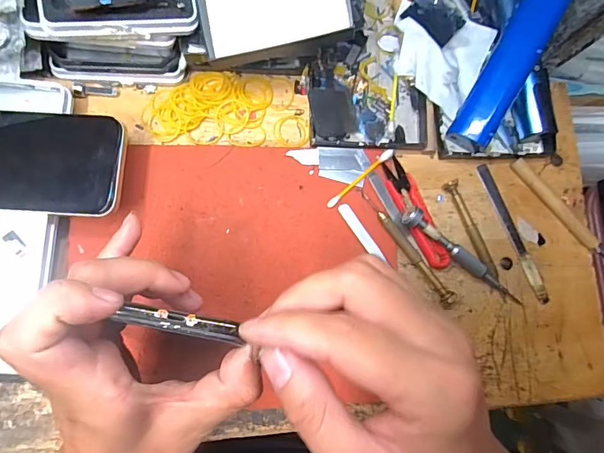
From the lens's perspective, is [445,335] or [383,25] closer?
[445,335]

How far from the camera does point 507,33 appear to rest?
351mm

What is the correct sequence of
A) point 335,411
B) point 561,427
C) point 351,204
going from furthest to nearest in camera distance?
1. point 561,427
2. point 351,204
3. point 335,411

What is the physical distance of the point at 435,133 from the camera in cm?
37.6

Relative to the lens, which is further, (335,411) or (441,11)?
(441,11)

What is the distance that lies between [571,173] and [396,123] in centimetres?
16.6

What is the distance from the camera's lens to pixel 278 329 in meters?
0.178

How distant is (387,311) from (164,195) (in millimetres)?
223

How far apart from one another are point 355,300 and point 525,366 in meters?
0.257

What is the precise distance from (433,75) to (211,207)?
0.214 meters

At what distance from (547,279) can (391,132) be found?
7.37 inches

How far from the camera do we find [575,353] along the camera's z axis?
0.372 m

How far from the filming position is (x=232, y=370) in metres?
0.211

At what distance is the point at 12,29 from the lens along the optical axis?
28.5 cm

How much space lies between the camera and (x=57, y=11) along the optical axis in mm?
279

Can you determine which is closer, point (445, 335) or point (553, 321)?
point (445, 335)

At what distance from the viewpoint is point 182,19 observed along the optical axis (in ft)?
0.989

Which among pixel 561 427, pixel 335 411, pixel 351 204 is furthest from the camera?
pixel 561 427

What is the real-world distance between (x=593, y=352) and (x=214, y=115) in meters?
0.376

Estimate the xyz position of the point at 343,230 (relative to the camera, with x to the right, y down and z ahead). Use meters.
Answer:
(0.033, 0.003, 0.356)

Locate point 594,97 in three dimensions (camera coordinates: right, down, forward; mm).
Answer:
(338, -149, 518)

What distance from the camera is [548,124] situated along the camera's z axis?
37.3cm

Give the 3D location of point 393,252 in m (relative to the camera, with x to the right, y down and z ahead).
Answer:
(0.075, 0.021, 0.363)
